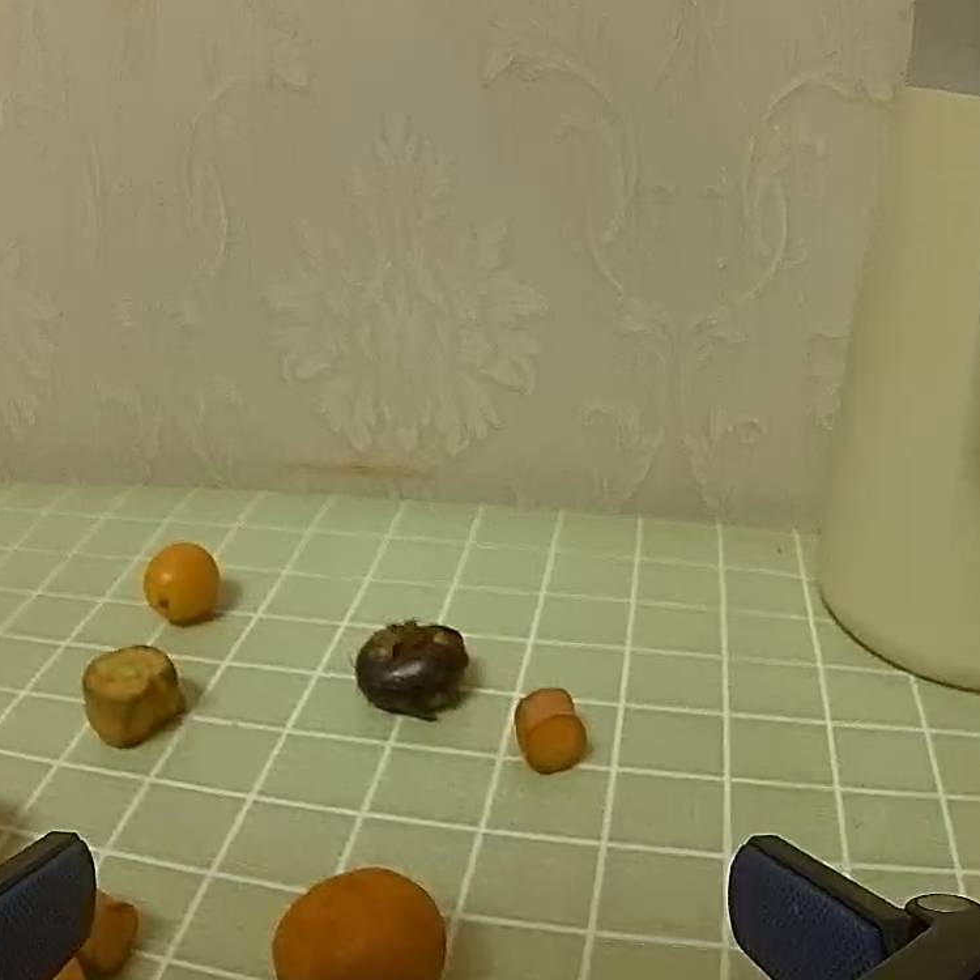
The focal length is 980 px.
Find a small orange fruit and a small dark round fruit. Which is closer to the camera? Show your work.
Small orange fruit: at (178, 574), depth ≈ 39.0 cm
Small dark round fruit: at (410, 669), depth ≈ 33.7 cm
Compare the depths: 33.7 < 39.0
Closer to the camera: small dark round fruit
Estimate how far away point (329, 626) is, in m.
0.396
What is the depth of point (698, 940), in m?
0.253
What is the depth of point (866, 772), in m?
0.303
